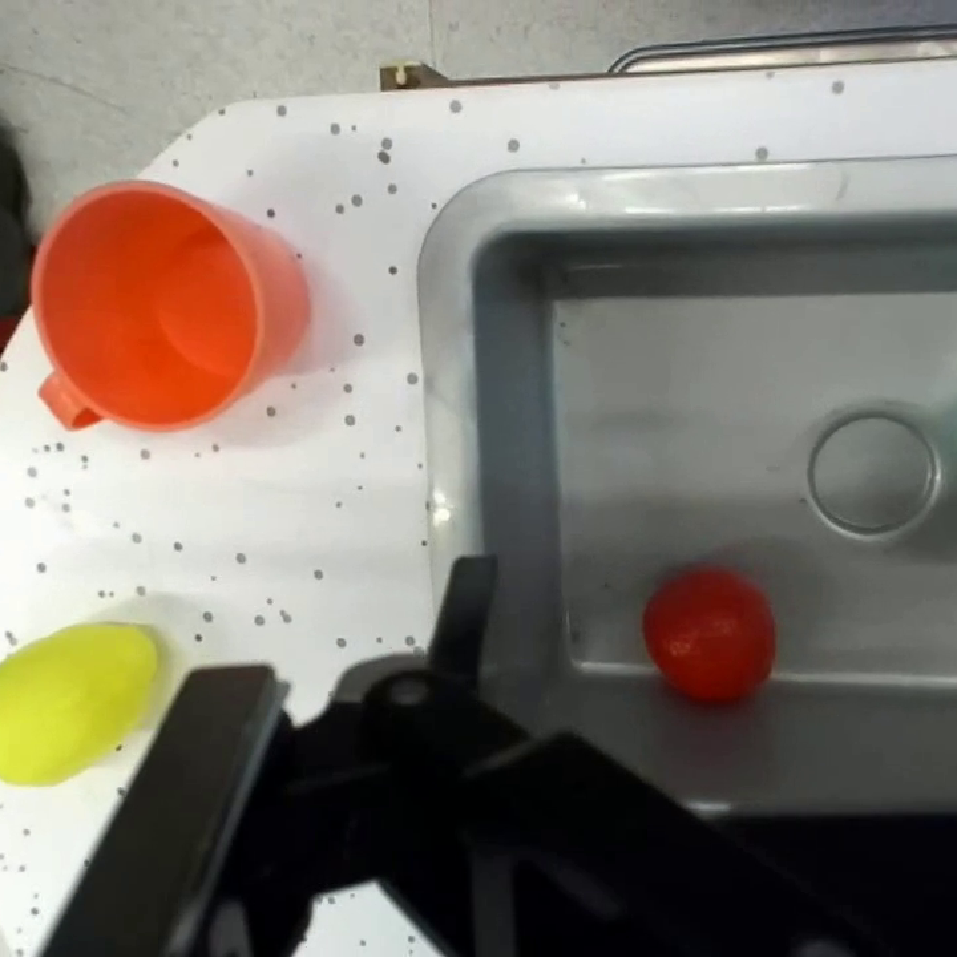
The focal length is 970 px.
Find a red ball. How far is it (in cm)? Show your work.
Pixel: (707, 626)
Endpoints: (682, 574), (743, 697)
Size in pixels = √((743 - 682)² + (697 - 574)²) = 137 px
Real size ≈ 4.2 cm
Depth = focal length · real size / size in pixels = 970 · 4.2 / 137 = 29.7 cm
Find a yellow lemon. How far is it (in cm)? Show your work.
Pixel: (57, 702)
Endpoints: (34, 642), (93, 761)
Size in pixels = √((93 - 34)² + (761 - 642)²) = 133 px
Real size ≈ 3.7 cm
Depth = focal length · real size / size in pixels = 970 · 3.7 / 133 = 27.0 cm
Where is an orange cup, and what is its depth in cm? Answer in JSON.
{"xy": [170, 294], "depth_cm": 25.8}
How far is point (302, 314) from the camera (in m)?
0.253
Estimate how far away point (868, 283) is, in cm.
29.6
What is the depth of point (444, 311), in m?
0.253
